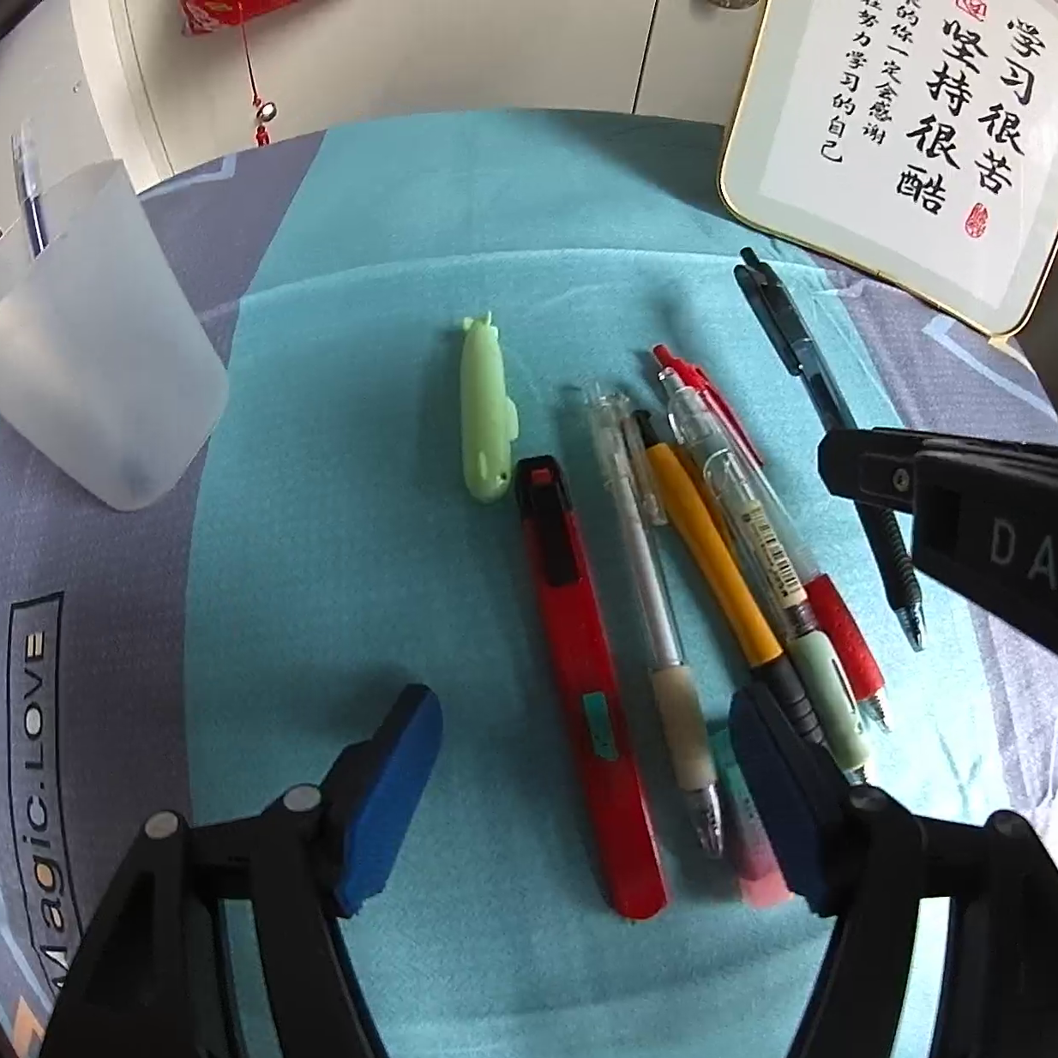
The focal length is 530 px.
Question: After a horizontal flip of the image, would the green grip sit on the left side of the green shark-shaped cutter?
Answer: yes

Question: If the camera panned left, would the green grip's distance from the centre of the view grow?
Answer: yes

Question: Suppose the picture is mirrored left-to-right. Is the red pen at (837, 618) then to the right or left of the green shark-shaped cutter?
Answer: left

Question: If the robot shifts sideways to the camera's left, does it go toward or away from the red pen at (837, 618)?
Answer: away from

